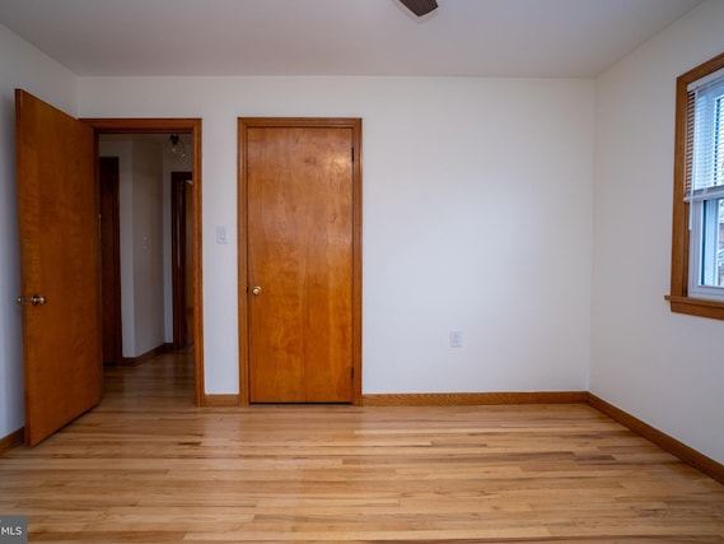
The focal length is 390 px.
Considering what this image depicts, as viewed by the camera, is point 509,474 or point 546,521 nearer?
point 546,521

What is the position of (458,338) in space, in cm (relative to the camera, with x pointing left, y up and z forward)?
(-73, -51, 299)

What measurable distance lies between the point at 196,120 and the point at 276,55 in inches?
30.6

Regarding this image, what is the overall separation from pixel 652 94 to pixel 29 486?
411 centimetres

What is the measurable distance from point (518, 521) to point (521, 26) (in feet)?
8.41

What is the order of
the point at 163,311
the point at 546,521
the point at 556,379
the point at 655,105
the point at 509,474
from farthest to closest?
the point at 163,311 > the point at 556,379 > the point at 655,105 > the point at 509,474 > the point at 546,521

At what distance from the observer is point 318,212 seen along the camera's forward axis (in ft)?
9.47

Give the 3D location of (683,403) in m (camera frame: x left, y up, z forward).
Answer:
(-1.80, -0.74, 2.25)

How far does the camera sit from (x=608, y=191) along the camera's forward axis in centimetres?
286

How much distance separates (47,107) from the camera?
2285 millimetres

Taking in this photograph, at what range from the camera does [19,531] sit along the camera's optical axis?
5.03 feet

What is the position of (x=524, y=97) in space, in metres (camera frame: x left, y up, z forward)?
(-1.22, 1.31, 2.96)

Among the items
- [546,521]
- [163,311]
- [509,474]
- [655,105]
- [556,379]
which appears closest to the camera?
[546,521]

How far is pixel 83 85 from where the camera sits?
2800 mm

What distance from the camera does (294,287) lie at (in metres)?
2.90

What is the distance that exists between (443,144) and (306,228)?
1208 mm

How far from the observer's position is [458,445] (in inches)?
92.6

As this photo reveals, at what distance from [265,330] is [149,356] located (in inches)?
85.7

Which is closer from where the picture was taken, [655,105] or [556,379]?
[655,105]

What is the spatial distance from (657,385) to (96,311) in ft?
12.5

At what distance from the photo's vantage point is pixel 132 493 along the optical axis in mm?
1807

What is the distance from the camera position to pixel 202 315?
112 inches

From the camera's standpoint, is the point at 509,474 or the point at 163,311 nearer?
the point at 509,474
